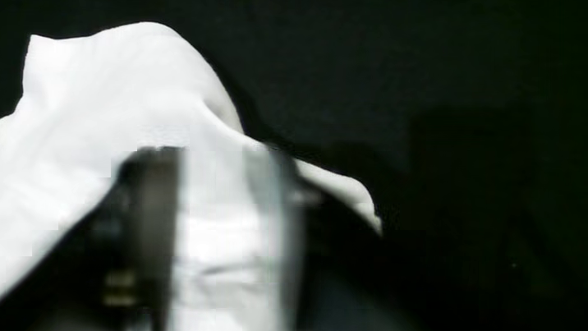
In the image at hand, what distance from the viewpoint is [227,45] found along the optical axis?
0.225m

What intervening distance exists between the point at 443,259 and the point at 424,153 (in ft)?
0.148

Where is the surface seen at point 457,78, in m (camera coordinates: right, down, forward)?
(0.069, -0.037, 0.212)

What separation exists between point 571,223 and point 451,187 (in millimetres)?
45

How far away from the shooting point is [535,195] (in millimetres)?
198

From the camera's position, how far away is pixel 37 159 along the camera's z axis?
8.07 inches

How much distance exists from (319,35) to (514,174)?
103 mm

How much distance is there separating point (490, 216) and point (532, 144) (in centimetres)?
3.4

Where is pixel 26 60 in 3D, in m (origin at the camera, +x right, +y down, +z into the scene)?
(-0.148, -0.059, 0.231)

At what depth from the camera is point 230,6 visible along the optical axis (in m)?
0.229

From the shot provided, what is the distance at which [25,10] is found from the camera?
0.796 ft

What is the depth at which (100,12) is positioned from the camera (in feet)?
0.775

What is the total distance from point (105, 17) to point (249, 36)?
0.270 feet

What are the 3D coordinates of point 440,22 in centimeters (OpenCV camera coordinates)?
(6.4, -6.4, 21.8)

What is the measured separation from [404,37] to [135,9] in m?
0.137

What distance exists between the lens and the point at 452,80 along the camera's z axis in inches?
8.34

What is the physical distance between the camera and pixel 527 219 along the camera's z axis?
0.196 m

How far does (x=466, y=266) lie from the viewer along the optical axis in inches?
7.62
